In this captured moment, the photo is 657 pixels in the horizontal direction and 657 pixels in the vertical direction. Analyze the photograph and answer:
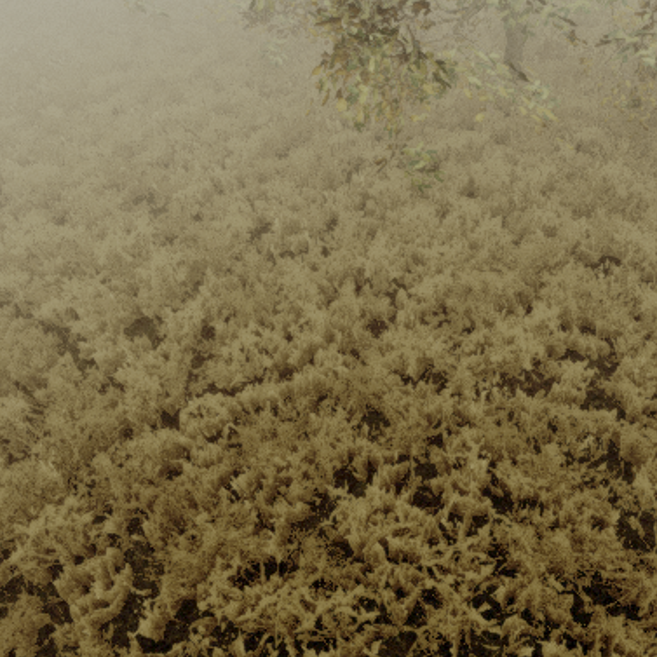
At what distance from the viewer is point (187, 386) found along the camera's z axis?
6.63m

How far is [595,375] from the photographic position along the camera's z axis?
5.88 m

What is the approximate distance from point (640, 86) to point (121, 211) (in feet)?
24.8

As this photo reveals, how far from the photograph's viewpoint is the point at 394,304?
22.8 ft

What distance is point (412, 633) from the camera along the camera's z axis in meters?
4.74

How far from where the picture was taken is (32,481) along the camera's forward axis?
18.8 feet

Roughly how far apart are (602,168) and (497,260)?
218 centimetres

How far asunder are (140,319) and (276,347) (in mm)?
2066

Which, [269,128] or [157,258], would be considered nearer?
[157,258]

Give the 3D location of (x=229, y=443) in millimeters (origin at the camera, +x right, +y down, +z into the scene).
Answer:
(-989, 1114, 6045)

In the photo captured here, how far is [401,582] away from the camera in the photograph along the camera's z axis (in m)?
4.77

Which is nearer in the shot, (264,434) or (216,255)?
(264,434)

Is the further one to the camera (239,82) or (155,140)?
(239,82)

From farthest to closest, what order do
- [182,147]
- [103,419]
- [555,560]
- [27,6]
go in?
1. [27,6]
2. [182,147]
3. [103,419]
4. [555,560]

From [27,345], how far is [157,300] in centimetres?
146

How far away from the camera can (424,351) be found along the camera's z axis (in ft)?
19.9

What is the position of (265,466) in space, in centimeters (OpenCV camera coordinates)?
(-57, 124, 560)

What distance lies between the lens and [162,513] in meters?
5.37

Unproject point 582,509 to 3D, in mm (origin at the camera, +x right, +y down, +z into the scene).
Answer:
(2127, 1463, 4797)

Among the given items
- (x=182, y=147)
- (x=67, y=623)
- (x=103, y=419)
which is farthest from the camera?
(x=182, y=147)

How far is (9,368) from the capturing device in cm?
655

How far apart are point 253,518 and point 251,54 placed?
1034 cm

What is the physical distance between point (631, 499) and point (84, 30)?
15.7m
